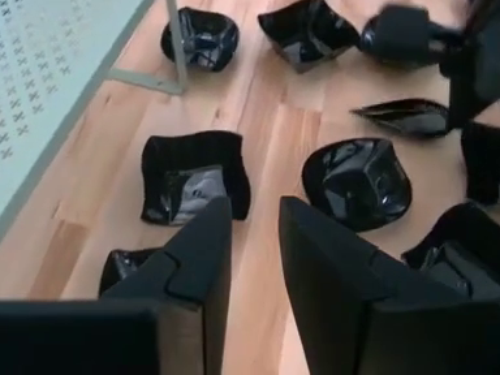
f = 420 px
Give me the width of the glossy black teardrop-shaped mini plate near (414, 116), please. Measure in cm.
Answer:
3.6
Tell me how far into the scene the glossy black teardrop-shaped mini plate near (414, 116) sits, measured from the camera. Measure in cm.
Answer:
41.0
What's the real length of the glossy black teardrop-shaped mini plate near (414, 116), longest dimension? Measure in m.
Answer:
0.074
